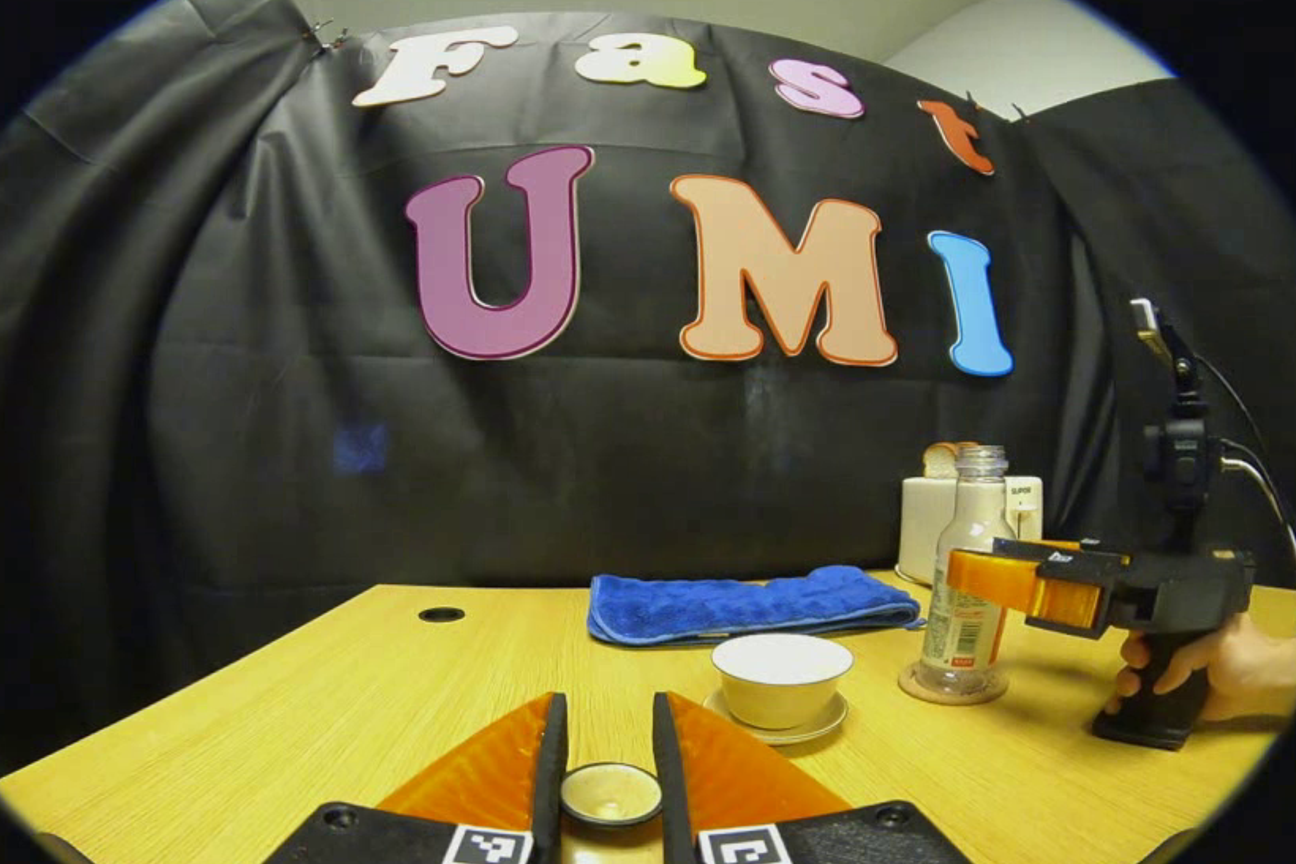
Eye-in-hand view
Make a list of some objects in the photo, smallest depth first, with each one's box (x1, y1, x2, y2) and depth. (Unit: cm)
- blue towel: [588, 565, 920, 646], 45.0 cm
- colorful letter cutout: [670, 174, 898, 366], 57.5 cm
- colorful letter cutout: [405, 145, 594, 360], 59.6 cm
- colorful letter cutout: [928, 231, 1013, 378], 62.5 cm

